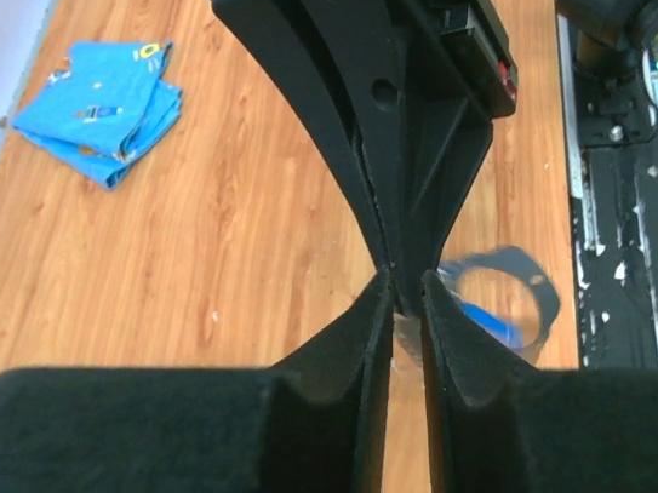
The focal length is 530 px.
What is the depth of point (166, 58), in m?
0.680
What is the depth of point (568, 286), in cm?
47.7
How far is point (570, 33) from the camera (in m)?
0.577
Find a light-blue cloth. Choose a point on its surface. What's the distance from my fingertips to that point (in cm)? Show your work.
Where the fingertips would meet: at (404, 272), depth: about 14.9 cm
Light-blue cloth: at (103, 112), depth: about 63.7 cm
Forward = object depth - fingertip depth = 63.7 - 14.9 = 48.8 cm
Right of the fingertips: about -37.1 cm
Down from the fingertips: about -13.6 cm
Straight-line distance = sqrt(forward^2 + right^2 + down^2) = sqrt(48.8^2 + (-37.1)^2 + (-13.6)^2) = 62.8 cm
